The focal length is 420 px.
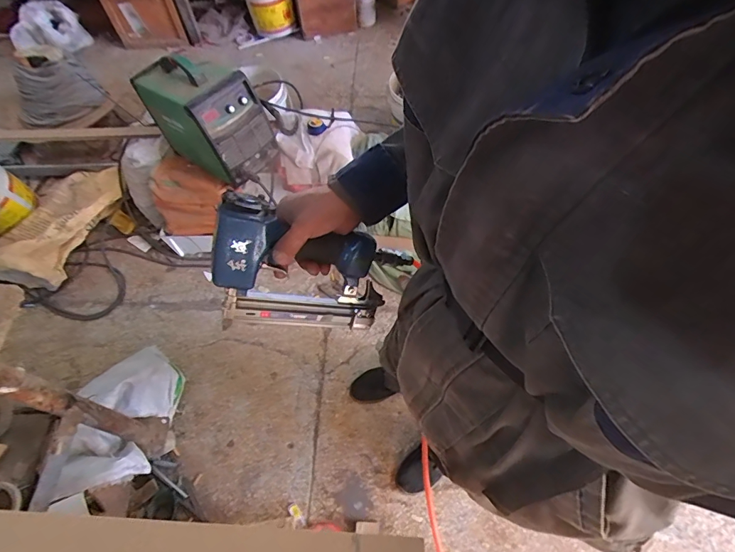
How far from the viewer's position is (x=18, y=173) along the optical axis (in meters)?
1.760

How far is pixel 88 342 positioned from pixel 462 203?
1.670m

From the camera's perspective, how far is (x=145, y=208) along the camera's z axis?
1.642 metres

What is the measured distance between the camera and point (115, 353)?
1510 mm

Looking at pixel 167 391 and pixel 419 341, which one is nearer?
pixel 419 341

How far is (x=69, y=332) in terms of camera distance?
4.979ft

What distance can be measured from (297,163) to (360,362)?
770 millimetres

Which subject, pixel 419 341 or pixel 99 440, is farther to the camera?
pixel 99 440

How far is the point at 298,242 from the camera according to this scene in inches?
19.09

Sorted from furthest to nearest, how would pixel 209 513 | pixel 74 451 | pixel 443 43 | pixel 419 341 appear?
pixel 209 513
pixel 74 451
pixel 419 341
pixel 443 43

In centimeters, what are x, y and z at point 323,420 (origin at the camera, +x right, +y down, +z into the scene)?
(-14.1, 46.7, 135.1)

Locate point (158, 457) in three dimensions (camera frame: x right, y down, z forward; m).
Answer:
(-0.633, 0.549, 1.269)

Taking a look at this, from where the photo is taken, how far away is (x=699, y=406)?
14.0 cm

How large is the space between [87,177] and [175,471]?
1.199 m

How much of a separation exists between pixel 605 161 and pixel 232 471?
1367 mm

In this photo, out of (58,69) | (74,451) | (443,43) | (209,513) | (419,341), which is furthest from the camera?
(58,69)

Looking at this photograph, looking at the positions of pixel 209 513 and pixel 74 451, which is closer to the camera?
pixel 74 451

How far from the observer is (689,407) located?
0.143 metres

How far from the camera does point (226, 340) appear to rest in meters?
1.484

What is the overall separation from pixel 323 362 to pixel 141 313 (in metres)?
0.725

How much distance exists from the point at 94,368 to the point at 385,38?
2173 mm

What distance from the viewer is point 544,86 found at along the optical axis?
0.199 metres

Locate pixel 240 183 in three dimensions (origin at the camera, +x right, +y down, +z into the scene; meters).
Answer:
(-0.436, -0.316, 1.436)
